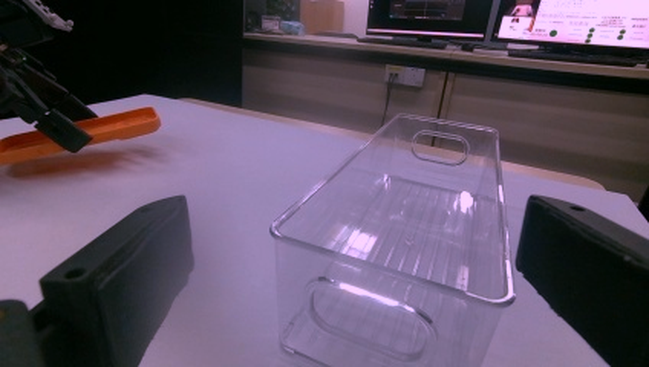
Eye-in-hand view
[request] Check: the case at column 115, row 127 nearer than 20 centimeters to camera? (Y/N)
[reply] N
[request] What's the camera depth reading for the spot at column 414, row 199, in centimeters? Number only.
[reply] 33.3
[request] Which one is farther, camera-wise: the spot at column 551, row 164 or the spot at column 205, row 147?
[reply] spot at column 551, row 164
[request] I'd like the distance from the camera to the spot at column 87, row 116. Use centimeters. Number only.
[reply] 38.7
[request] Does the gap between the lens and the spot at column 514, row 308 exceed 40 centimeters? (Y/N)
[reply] N
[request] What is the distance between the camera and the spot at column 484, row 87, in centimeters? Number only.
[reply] 137.2
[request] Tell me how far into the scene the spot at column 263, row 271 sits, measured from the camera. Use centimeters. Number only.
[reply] 23.0
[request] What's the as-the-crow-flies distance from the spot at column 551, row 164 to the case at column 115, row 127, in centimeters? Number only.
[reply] 155.9
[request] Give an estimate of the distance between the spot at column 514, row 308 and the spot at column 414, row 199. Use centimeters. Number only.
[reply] 14.0
